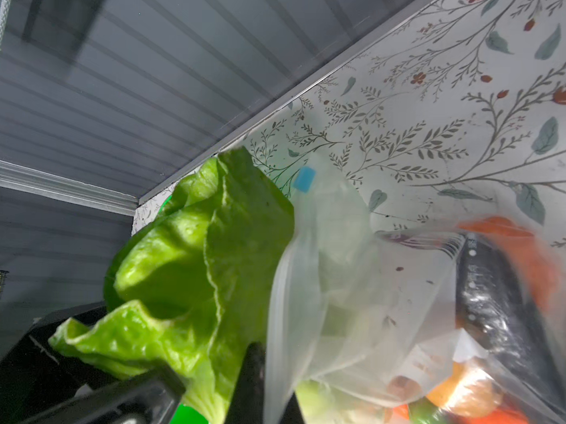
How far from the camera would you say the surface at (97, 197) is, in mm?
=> 767 millimetres.
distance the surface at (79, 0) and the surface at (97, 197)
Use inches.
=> 22.6 inches.
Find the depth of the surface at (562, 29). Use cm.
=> 25.1 centimetres.
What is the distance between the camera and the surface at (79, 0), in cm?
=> 32.2 centimetres.
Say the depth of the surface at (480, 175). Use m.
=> 0.268 metres.
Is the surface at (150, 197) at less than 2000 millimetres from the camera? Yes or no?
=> Yes.
